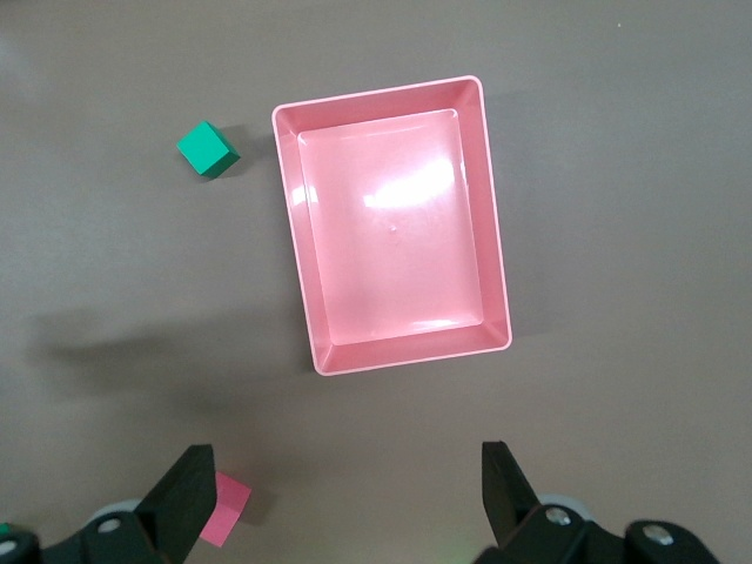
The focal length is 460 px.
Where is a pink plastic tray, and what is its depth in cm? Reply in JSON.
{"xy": [388, 176], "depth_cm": 61.4}
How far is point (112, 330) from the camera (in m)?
0.644
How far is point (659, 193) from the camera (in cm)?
61.6
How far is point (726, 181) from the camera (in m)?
0.614
